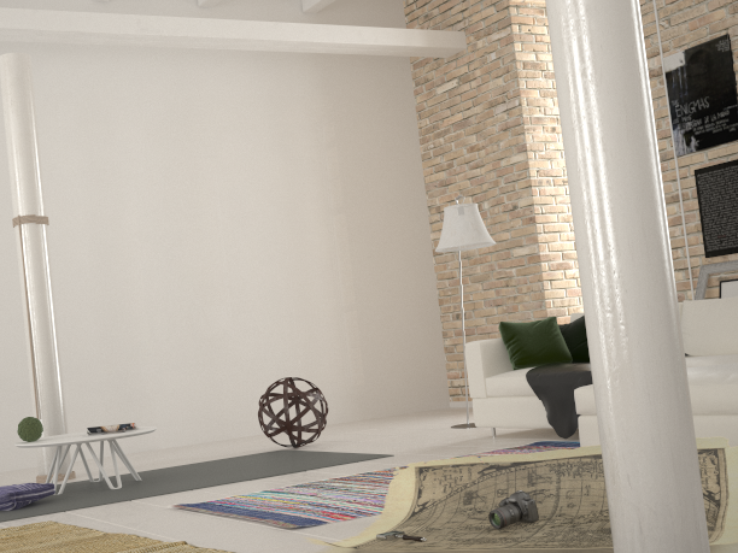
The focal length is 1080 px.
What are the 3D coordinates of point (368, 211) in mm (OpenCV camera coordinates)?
(-16, -657, 10972)

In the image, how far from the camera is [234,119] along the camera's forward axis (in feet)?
33.6

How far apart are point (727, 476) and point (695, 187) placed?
493cm

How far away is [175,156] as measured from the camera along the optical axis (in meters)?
9.85

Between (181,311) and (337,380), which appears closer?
(181,311)

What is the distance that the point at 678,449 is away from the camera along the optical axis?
288cm

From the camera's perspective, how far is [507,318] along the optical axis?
10467 mm

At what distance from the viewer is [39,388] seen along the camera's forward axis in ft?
24.3

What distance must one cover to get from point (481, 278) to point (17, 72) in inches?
198

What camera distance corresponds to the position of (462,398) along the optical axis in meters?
11.1

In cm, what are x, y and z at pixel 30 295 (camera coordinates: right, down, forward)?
(-241, 13, 745)

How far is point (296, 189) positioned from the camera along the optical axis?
414 inches

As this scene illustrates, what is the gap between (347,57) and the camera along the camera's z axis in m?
11.0

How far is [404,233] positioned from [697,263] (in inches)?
132

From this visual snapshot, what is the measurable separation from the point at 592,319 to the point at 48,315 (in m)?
5.35

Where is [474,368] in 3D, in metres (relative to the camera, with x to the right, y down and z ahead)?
(0.72, 0.64, 7.58)

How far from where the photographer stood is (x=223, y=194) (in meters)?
10.1

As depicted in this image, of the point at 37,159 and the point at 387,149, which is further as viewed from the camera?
the point at 387,149

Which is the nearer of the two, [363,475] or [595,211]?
[595,211]

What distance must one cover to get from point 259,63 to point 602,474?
710 centimetres

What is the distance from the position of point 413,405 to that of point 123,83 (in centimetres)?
428

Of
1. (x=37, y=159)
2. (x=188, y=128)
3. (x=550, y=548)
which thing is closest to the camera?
(x=550, y=548)

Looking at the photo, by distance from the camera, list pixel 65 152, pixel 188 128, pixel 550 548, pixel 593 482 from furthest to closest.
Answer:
pixel 188 128
pixel 65 152
pixel 593 482
pixel 550 548
